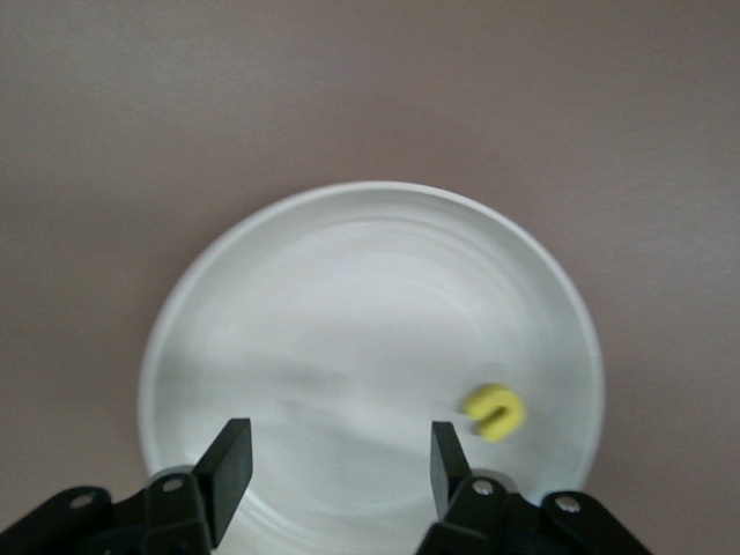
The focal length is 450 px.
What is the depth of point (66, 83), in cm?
19.0
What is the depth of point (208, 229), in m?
0.20
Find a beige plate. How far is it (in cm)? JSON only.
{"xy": [230, 301], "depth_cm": 19.6}
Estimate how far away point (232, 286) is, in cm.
19.3
